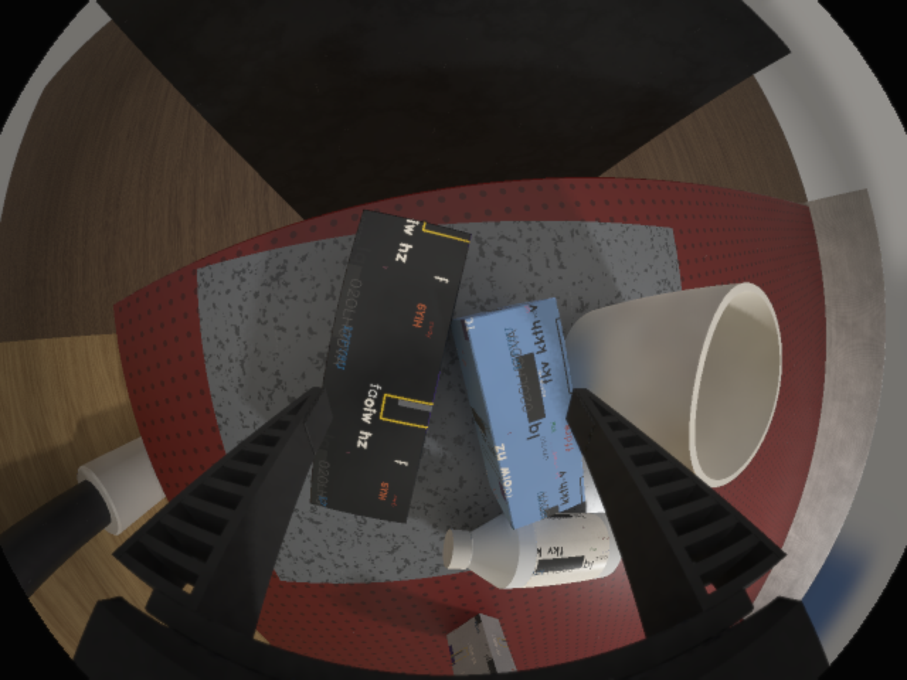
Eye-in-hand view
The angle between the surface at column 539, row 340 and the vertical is 90 deg.
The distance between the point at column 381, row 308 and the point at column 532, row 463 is 11.6 centimeters.
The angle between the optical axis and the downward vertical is 9 deg.
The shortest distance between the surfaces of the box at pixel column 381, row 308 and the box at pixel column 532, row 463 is 0.4 centimeters.
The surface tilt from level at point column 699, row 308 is 89 deg.
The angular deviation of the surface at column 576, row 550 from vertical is 54 deg.
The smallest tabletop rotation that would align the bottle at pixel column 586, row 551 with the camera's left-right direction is 13 deg.
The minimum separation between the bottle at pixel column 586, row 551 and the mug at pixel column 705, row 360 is 4.2 centimeters.
